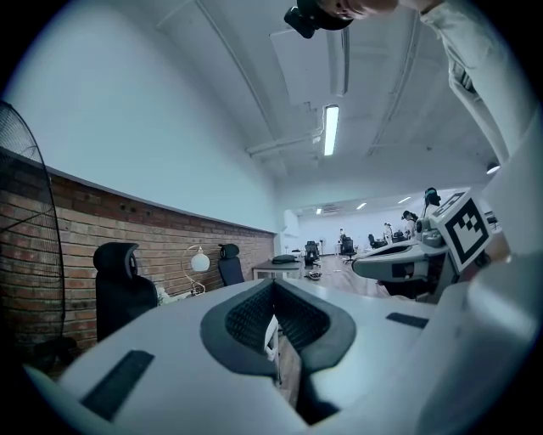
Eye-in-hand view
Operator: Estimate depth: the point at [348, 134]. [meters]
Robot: Along the camera's viewing axis, the point at [348, 134] is 2.289 meters out.
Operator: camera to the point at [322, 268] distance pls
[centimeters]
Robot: The distance between the lens and the point at [322, 268] is 415.7 centimeters.
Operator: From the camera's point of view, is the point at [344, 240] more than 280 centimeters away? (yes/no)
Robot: Yes
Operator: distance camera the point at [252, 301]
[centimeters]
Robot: The camera sees the point at [252, 301] at a depth of 7.6 centimeters.
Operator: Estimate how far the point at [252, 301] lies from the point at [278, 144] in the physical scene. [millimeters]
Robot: The point at [278, 144] and the point at [252, 301] sit about 2290 millimeters from each other.
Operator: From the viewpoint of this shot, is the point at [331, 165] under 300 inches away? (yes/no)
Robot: Yes
